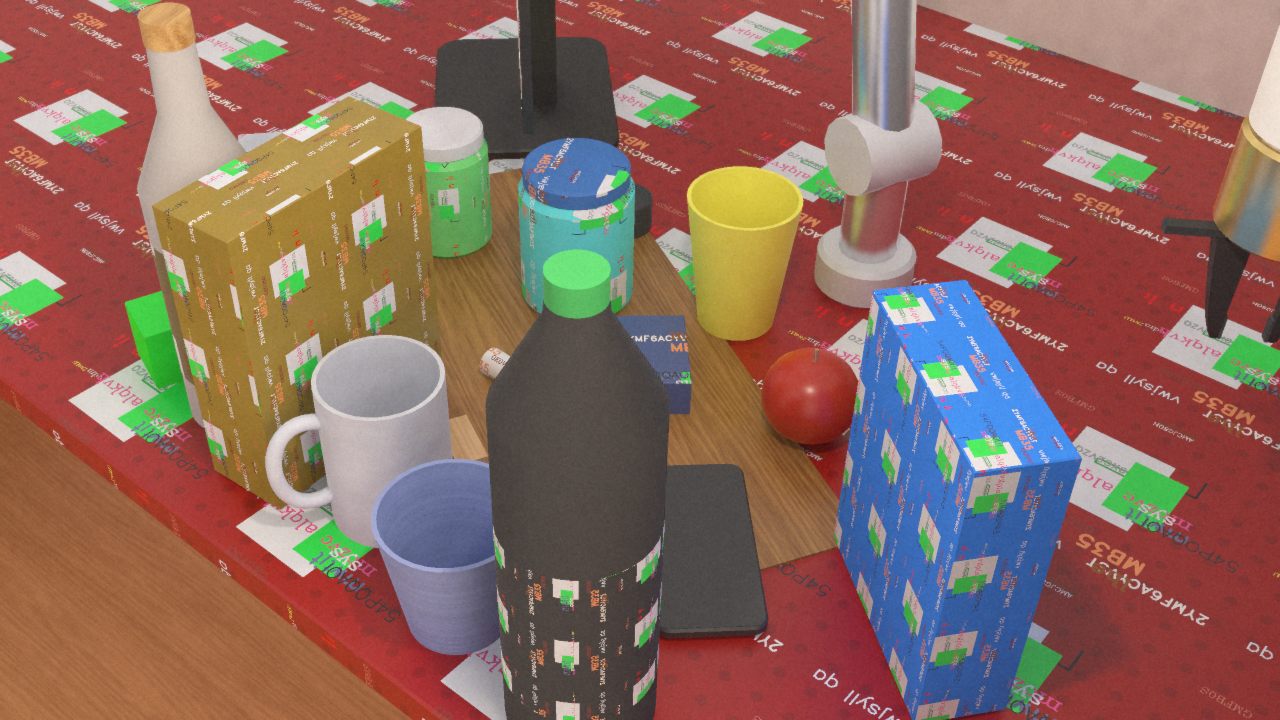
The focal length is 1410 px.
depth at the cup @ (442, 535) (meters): 0.869
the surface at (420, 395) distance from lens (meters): 0.922
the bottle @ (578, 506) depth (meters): 0.654
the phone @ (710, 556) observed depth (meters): 0.896
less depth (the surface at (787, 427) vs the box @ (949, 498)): box @ (949, 498)
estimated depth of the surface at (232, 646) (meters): 1.767
